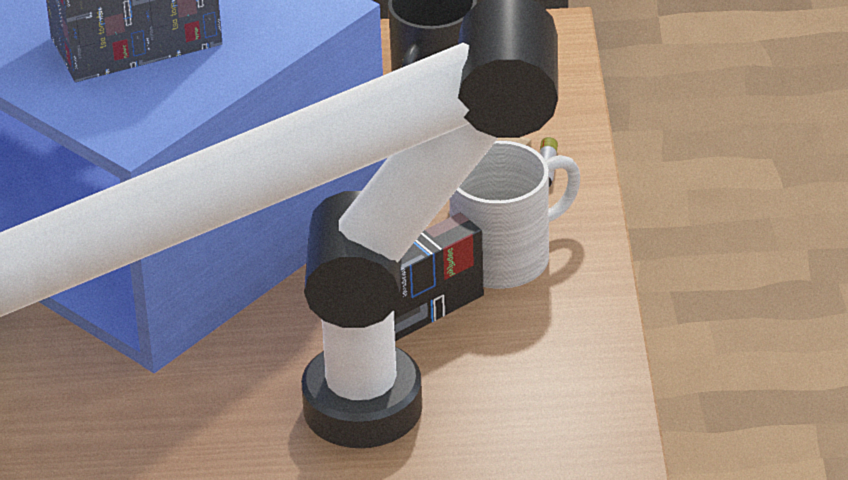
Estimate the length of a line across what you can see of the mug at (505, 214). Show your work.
Actual size: about 10.0 cm
Edge pixels: (483, 267), (533, 149)
Size in the image = sqrt((533 - 483)^2 + (267 - 149)^2) = 128 px
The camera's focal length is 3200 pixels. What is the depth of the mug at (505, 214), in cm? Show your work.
Depth = focal length * actual size / size in the image = 3200 * 10.0 / 128 = 250.0 cm
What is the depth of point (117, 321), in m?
2.456
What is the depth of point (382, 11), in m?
3.172
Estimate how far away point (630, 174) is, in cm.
365.7
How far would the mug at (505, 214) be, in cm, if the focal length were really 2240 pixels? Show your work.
Depth = focal length * actual size / size in the image = 2240 * 10.0 / 128 = 175.0 cm
